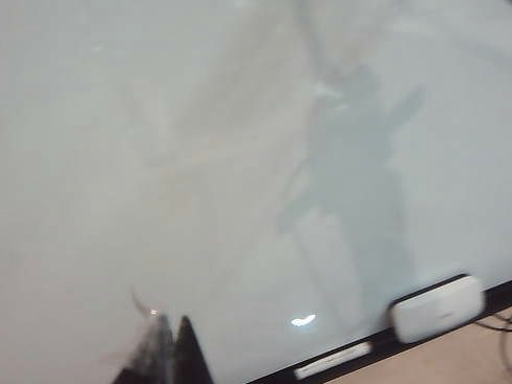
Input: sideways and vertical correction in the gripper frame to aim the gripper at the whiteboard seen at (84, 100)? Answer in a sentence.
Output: The in-plane displacement from the gripper axis to the whiteboard seen at (84, 100) amounts to 5.4 inches to the left and 5.0 inches down.
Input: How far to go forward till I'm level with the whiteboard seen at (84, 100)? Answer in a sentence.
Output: Counting only the direction the gripper points, the whiteboard seen at (84, 100) is ahead of the jaw tips by 15.7 inches.
